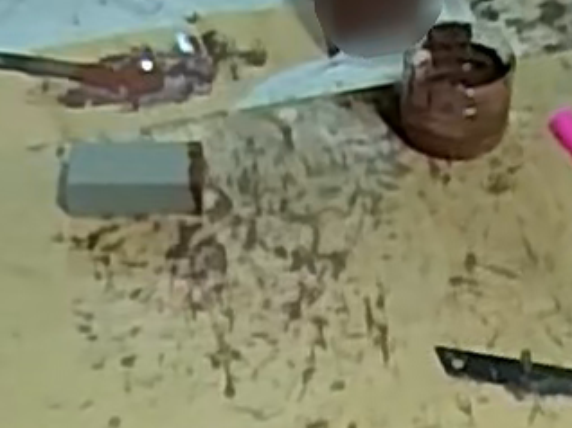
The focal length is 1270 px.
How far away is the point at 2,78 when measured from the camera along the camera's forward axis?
81.0 centimetres

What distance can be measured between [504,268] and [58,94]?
29.8 centimetres

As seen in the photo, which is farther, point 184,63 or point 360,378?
point 184,63

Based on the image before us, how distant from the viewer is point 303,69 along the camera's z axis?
2.508ft

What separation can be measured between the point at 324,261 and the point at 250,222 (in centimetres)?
5.0

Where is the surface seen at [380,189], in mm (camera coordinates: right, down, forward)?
(52, -13, 702)

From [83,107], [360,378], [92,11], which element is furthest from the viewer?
[92,11]

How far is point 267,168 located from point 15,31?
24.2 centimetres

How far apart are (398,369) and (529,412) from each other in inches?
2.64

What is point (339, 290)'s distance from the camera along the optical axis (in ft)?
2.112

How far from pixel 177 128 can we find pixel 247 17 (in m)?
0.123

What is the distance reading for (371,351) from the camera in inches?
24.40

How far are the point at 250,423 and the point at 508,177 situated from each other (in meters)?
0.225

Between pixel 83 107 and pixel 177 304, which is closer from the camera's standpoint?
pixel 177 304

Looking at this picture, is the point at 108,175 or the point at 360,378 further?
the point at 108,175

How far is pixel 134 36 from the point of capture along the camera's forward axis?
81.8 cm

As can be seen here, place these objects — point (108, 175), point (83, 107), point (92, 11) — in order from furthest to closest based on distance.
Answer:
point (92, 11) > point (83, 107) > point (108, 175)

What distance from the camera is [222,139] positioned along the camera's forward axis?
0.737 metres

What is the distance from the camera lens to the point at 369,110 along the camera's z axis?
752 millimetres

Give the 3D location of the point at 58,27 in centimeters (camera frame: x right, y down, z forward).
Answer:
(-14.9, -12.2, 84.3)

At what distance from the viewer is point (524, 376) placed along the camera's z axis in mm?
602

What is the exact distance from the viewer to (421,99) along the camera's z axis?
27.60 inches

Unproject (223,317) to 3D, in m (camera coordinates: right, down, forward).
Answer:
(-0.030, 0.050, 0.629)
